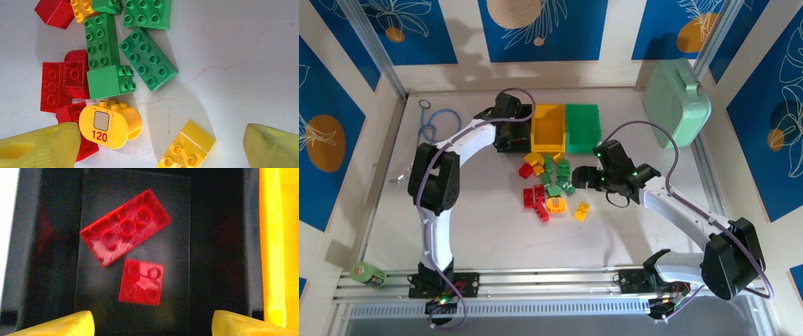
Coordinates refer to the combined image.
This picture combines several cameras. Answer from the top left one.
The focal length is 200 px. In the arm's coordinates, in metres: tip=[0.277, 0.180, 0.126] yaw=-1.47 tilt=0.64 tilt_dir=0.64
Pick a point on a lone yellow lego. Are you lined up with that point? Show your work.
Lone yellow lego: pixel (187, 150)
Spot straight below the gripper: (201, 103)
Gap right in the image ≈ -0.010 m
Gap up in the image ≈ -0.042 m
Image right, in the arm's axes = (cos(yaw), sin(yaw)) = (cos(-1.47), sin(-1.47)) = (0.101, -0.995)
Image up, in the arm's axes = (-sin(yaw), cos(yaw)) = (0.995, 0.101)
Move = gap right × image right + gap up × image up = -0.010 × (0.101, -0.995) + (-0.042) × (0.995, 0.101) = (-0.043, 0.006) m
New position = tip + move = (0.277, 0.180) + (-0.043, 0.006) = (0.234, 0.186) m
Length of the move = √((-0.043)² + 0.006²) = 0.043 m
Lined up (within 0.02 m)? 0.043 ≥ 0.02, so no
